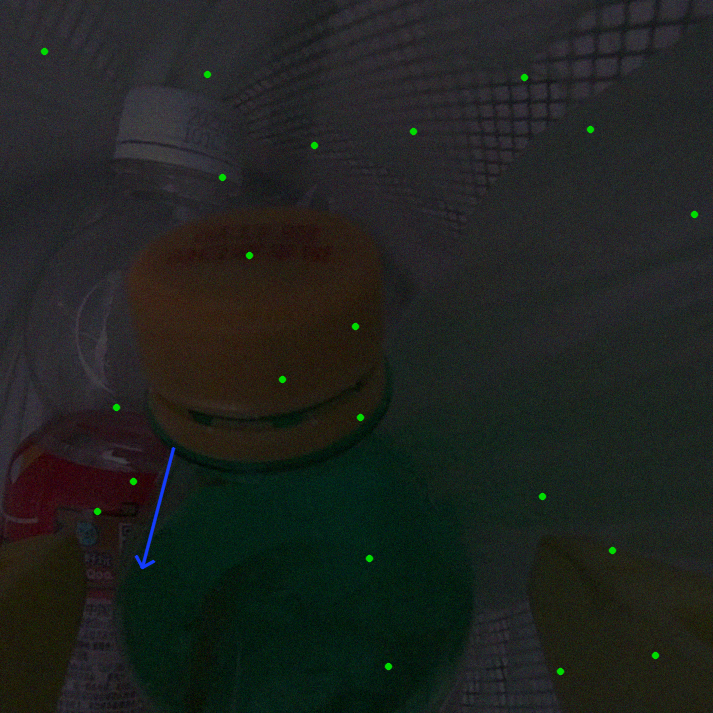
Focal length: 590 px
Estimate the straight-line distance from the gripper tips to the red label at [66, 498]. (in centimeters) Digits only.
6.4

